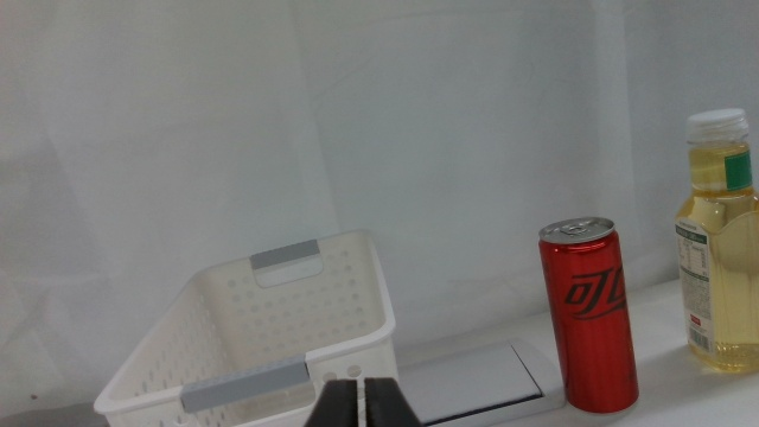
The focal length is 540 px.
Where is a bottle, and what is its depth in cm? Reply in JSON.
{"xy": [718, 215], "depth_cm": 39.7}
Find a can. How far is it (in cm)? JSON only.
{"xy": [581, 254], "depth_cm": 37.8}
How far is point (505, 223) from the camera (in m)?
0.578
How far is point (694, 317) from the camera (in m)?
0.442
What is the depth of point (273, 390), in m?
0.321
